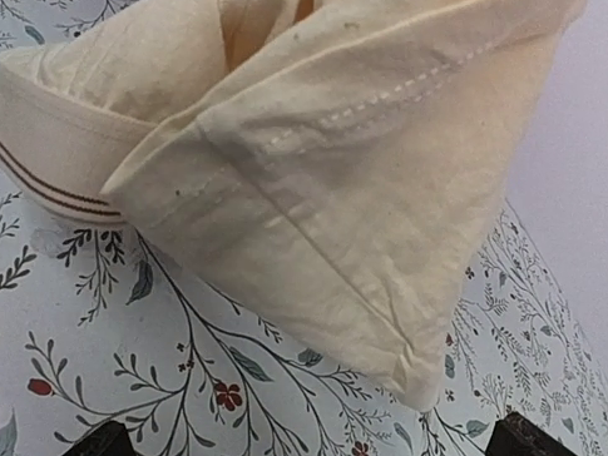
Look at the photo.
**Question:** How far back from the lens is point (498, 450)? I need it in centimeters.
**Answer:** around 9.0 cm

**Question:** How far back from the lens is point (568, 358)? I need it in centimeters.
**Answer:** around 44.8 cm

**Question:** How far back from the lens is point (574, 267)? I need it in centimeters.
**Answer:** around 52.4 cm

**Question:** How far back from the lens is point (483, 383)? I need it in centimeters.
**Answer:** around 32.1 cm

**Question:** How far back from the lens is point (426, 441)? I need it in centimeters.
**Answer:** around 25.4 cm

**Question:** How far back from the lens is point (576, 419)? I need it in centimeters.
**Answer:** around 38.7 cm

